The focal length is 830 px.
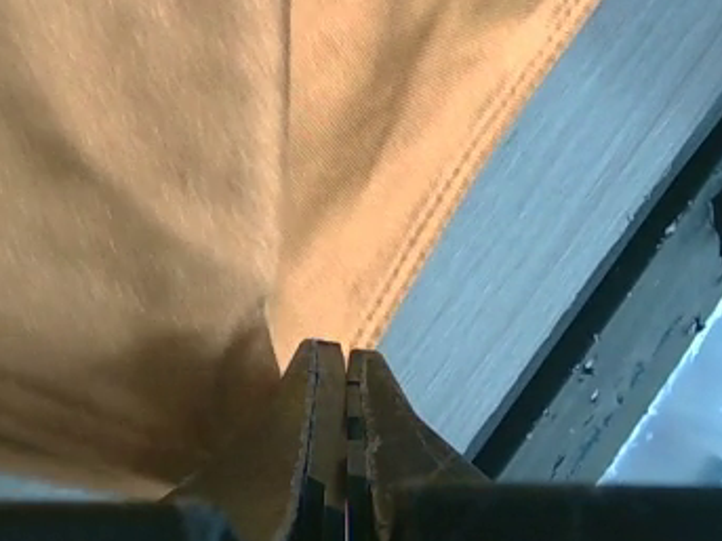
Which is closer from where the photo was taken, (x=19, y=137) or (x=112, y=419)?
(x=19, y=137)

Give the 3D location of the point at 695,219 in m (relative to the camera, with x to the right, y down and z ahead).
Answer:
(0.136, -0.021, 0.335)

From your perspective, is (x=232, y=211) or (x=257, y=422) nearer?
(x=257, y=422)

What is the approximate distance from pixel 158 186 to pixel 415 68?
0.062 metres

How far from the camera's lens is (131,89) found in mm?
115

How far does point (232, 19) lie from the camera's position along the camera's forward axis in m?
0.122

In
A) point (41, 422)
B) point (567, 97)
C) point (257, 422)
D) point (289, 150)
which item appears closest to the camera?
point (257, 422)

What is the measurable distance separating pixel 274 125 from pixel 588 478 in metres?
0.293

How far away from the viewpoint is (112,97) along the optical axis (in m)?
0.113

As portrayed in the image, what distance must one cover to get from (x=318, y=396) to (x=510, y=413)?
0.210 m

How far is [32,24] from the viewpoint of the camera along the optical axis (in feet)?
0.330

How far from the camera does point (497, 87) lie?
187 mm

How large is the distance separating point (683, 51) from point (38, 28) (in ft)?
0.696

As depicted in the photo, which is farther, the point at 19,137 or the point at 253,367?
the point at 253,367

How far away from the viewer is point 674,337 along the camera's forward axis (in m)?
0.379

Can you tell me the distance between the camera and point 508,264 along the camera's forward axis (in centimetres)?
23.2

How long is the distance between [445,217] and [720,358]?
0.341 metres

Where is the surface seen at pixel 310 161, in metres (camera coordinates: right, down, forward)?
(-0.009, -0.020, 0.151)

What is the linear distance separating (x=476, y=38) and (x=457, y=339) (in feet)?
0.293

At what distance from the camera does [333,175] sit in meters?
0.158

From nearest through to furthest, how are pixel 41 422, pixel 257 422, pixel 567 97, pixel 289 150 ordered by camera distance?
pixel 257 422 < pixel 41 422 < pixel 289 150 < pixel 567 97

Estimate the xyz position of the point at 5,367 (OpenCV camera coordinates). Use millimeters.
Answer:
(-50, 14, 116)

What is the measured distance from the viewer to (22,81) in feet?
0.337
